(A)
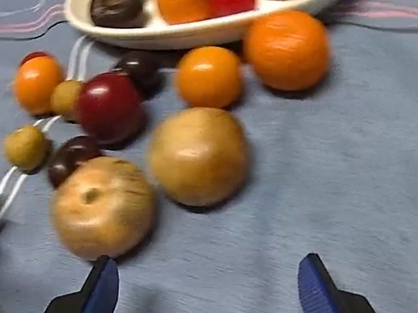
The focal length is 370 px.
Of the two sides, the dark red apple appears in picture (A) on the left.
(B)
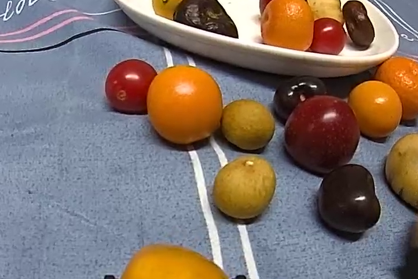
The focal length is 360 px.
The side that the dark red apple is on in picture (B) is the right.
